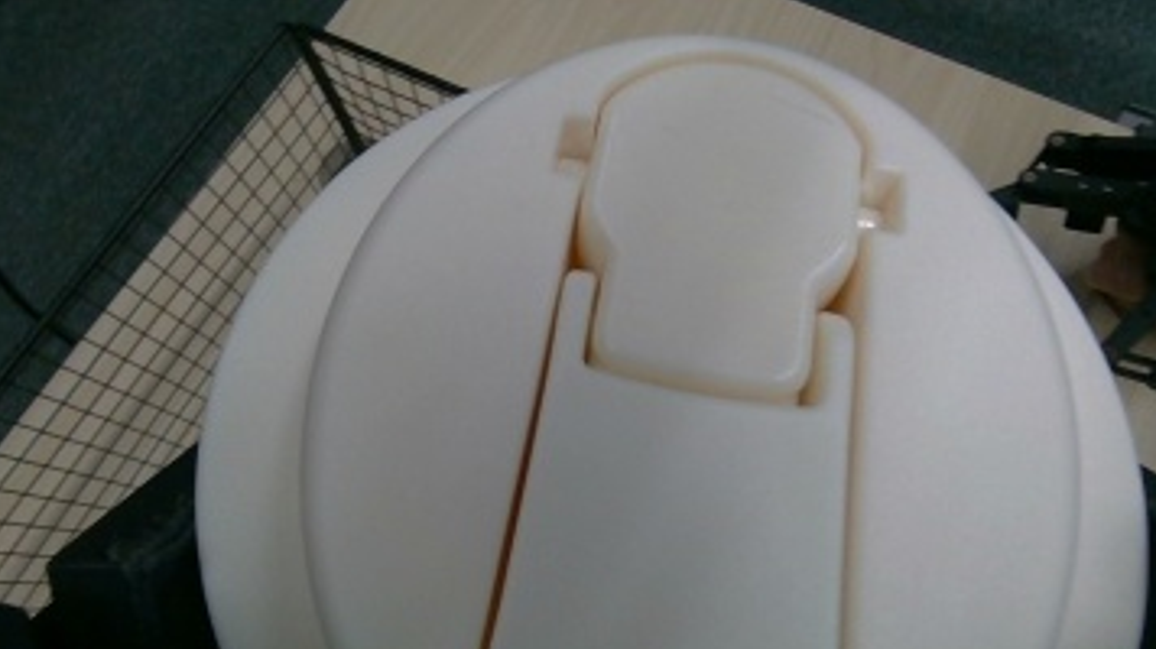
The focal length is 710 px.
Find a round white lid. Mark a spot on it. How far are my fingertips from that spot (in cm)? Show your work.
Where the fingertips would meet: at (631, 433), depth ~ 11.4 cm
Round white lid: at (680, 420), depth ~ 6.2 cm
Forward = object depth - fingertip depth = 6.2 - 11.4 = -5.2 cm
Right of the fingertips ~ 0.0 cm
Down from the fingertips ~ -0.4 cm
Total distance = sqrt(forward**2 + right**2 + down**2) = sqrt((-5.2)**2 + 0.0**2 + (-0.4)**2) = 5.2 cm
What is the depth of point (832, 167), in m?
0.07
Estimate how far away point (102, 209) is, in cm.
115.7
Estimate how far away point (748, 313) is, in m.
0.07
